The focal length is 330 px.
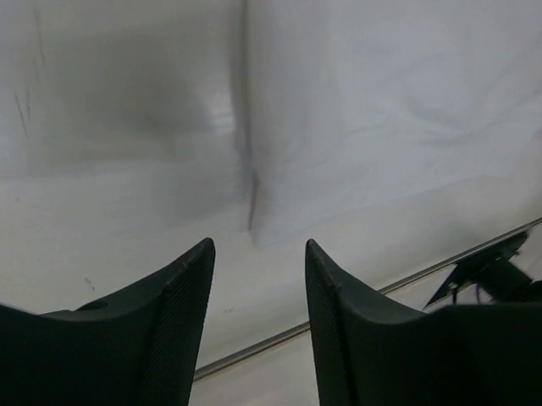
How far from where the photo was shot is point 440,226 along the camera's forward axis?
38.1 centimetres

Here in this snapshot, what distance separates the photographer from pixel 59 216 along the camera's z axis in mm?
156

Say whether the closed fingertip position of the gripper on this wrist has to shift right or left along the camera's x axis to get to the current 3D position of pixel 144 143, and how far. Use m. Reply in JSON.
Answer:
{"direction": "left", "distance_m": 0.053}

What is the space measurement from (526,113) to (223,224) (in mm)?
305

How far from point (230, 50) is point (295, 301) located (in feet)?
0.809

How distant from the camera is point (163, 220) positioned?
0.615 ft

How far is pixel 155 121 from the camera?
150 millimetres

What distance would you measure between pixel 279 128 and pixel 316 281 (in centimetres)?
10.4

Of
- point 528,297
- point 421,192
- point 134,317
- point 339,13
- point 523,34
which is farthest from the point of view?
point 528,297

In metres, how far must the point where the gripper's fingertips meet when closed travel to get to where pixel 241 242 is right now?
0.083

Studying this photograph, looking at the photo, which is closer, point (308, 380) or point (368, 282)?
point (368, 282)

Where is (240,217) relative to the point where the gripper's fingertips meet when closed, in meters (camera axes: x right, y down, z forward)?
(-0.014, -0.009, 0.065)

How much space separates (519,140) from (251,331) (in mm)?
336

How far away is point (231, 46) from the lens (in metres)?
0.145

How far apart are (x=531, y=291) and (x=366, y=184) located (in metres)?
0.409

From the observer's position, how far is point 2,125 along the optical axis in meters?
0.123

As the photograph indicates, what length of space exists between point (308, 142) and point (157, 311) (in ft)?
0.488

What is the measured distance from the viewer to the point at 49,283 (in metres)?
0.177

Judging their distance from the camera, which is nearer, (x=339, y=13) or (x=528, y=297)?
(x=339, y=13)

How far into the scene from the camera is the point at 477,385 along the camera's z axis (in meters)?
0.030

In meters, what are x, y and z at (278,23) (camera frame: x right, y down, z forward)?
(0.003, -0.082, 0.148)

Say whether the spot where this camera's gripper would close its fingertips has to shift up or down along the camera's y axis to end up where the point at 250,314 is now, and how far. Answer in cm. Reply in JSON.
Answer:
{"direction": "down", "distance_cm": 8.1}

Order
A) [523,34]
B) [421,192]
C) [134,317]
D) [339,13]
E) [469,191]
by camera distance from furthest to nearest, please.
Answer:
[469,191]
[421,192]
[523,34]
[339,13]
[134,317]

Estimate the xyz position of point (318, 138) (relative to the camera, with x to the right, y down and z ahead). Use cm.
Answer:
(2.9, -4.1, 20.3)

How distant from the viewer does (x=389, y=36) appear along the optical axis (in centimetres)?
18.0

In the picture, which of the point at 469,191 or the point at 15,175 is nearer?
the point at 15,175

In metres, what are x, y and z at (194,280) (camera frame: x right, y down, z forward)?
(-0.026, 0.025, 0.111)
